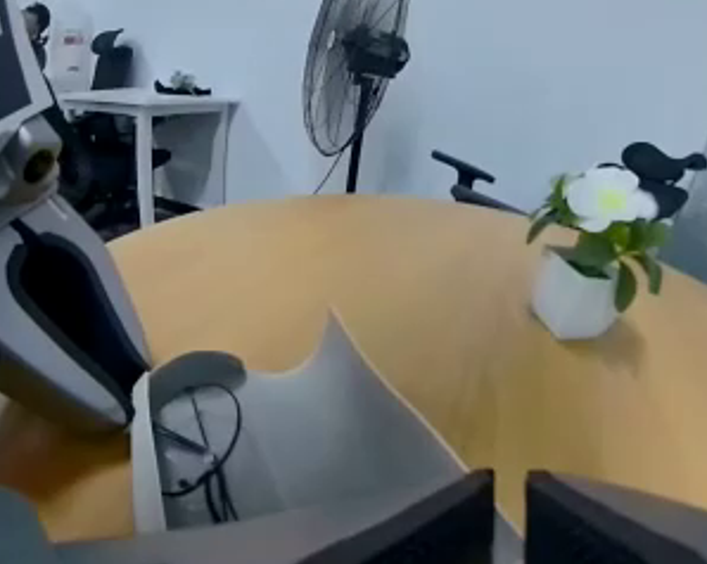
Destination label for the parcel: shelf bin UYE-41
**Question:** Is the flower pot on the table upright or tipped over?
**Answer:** Upright

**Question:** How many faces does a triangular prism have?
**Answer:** A triangular prism has five faces.

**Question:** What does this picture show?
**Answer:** A round wooden table in an office holds a potted white flower and some grey and white equipment, with a black fan, chairs and a white desk behind it.

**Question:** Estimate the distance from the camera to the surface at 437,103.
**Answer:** The camera is 1.47 m from the surface at 437,103.

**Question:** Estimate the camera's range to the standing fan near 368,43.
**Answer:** I'd say 1.14 m.

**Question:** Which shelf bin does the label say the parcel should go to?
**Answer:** The parcel should go to shelf bin UYE-41.

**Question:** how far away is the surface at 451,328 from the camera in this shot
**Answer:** Its depth is about 0.28 m.

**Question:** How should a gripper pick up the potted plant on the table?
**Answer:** Grip it gently by the sides of its pot, keeping it level and clear of the petals and leaves.

